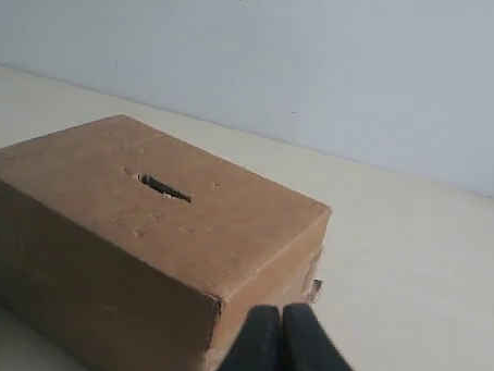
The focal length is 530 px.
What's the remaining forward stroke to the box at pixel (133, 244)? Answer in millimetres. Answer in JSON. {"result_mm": 157}
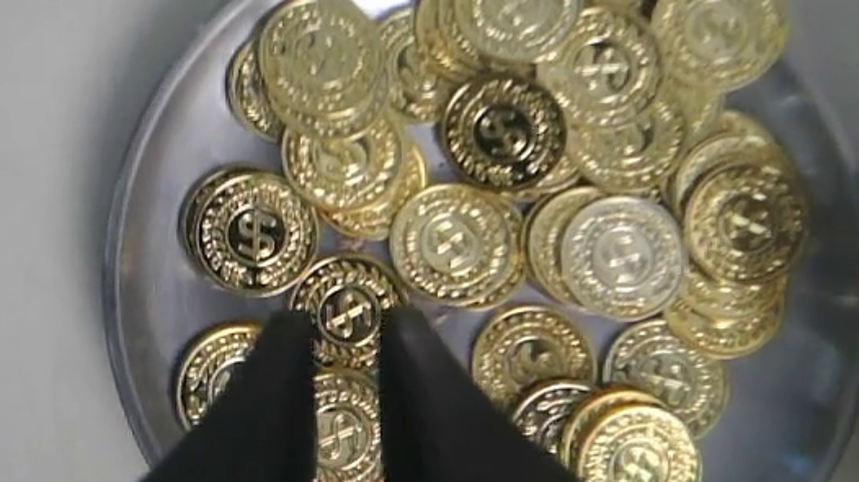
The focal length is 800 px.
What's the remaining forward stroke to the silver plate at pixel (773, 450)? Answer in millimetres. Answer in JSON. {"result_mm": 73}
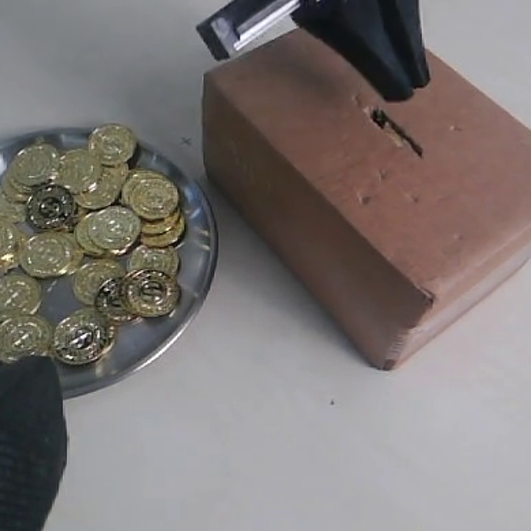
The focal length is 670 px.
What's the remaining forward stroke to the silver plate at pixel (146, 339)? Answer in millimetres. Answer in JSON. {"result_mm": 260}
